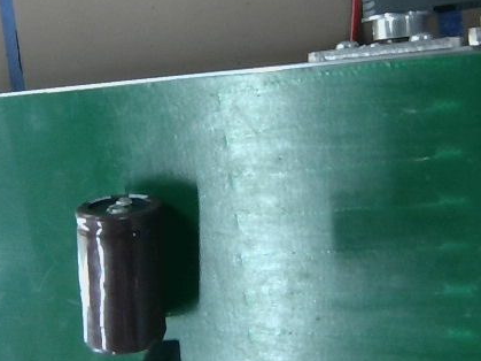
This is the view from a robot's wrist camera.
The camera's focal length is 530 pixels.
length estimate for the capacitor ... 6 cm
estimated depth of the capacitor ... 19 cm
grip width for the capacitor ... 3 cm
